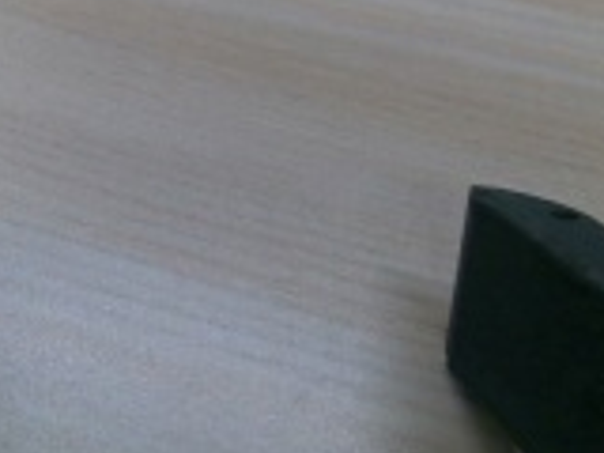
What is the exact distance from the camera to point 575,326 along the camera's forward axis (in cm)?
8.0

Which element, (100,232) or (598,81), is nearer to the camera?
(100,232)

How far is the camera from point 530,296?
0.085 m

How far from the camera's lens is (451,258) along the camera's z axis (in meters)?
0.120

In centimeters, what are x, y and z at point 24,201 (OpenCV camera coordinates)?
(-3.8, -0.3, 10.9)

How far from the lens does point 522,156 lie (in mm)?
130

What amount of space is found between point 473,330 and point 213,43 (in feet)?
0.198

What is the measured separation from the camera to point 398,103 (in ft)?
0.426

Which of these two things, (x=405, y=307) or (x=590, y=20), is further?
(x=590, y=20)

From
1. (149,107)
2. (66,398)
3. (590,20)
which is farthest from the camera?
(590,20)

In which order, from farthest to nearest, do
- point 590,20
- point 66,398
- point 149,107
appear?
point 590,20 > point 149,107 > point 66,398

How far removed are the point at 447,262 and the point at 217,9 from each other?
0.053 meters

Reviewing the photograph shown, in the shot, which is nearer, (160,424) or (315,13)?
(160,424)

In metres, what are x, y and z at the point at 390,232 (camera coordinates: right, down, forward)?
(0.011, 0.001, 0.119)

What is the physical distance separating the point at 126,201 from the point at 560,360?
0.058 meters

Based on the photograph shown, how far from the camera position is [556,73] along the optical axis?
0.138 m

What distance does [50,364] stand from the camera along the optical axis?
10.0 centimetres

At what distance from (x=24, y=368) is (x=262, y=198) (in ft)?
0.133

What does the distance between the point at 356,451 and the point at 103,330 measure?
0.034 m

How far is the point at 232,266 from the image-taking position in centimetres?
11.2

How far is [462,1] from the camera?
142mm

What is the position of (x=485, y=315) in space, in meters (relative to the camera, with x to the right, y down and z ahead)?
(0.018, 0.009, 0.091)

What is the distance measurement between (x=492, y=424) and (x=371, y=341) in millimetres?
17
